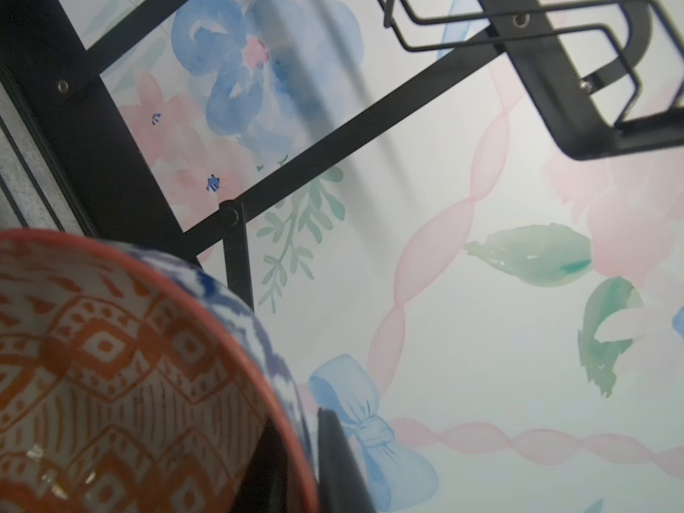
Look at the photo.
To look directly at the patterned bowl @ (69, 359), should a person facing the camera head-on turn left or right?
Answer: right
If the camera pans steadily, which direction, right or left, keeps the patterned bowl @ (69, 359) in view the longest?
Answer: left
